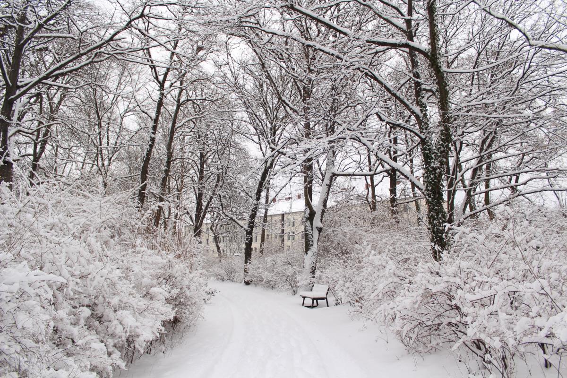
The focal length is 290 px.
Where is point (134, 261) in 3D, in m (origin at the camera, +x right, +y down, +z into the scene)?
(-2.08, 1.02, 4.02)

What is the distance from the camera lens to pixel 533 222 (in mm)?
4113

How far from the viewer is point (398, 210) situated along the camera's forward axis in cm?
1341

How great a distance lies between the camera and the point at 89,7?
7570 millimetres

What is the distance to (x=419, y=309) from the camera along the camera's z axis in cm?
352

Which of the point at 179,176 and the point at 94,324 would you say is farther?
the point at 179,176

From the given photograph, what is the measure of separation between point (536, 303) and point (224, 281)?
762 inches

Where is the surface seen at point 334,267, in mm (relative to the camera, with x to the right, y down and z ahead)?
(1744, 2702, 9844)

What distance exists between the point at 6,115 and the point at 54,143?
7.08m

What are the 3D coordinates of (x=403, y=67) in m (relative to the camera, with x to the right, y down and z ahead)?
(4.84, -4.90, 11.58)

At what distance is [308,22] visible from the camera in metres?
9.59

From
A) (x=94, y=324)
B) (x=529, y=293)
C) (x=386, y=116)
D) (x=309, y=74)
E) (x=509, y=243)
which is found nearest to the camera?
(x=529, y=293)

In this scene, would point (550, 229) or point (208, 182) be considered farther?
point (208, 182)

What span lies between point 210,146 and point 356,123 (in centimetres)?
1429

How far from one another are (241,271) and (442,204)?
15.3 meters

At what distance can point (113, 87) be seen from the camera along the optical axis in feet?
50.8

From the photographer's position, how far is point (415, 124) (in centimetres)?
688

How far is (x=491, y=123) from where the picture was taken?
5859 mm

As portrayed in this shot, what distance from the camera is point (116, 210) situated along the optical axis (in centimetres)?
452

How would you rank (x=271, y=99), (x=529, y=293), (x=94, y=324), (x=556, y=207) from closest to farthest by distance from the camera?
(x=529, y=293) → (x=94, y=324) → (x=556, y=207) → (x=271, y=99)

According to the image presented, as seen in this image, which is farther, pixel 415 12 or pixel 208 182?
pixel 208 182

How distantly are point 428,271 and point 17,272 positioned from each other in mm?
3931

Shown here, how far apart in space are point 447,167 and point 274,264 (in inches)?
413
